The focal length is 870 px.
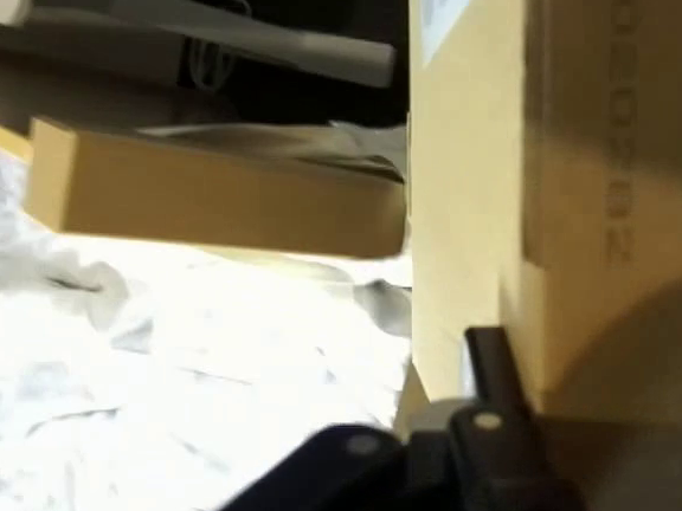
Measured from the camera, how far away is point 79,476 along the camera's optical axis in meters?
1.187

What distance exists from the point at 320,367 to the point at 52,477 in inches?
24.31

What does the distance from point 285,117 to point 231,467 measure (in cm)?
123.9

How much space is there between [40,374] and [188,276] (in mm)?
464

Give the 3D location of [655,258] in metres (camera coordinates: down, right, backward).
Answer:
(0.000, 0.050, -0.133)

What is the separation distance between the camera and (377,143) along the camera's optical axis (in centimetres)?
69.5

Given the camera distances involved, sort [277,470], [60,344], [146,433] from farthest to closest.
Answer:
[60,344] > [146,433] > [277,470]

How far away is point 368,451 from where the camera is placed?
117 mm

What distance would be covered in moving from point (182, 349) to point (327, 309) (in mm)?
297

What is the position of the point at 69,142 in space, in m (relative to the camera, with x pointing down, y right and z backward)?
(-0.064, -0.153, -0.514)

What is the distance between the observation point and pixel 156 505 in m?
1.033

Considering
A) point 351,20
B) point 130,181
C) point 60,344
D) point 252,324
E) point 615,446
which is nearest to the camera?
point 615,446

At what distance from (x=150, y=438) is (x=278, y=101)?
1155mm

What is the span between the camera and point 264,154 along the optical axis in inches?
24.25

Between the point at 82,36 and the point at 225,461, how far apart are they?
1351 millimetres

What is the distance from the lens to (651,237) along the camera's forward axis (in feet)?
0.437

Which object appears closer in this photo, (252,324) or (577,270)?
(577,270)

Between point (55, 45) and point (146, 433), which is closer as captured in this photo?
point (146, 433)

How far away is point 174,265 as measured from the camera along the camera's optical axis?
972mm

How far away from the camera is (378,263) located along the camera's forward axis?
0.662 metres

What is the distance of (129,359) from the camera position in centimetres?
109.5

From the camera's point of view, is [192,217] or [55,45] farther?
[55,45]

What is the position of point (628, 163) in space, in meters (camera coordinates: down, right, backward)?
(-0.014, 0.045, -0.133)
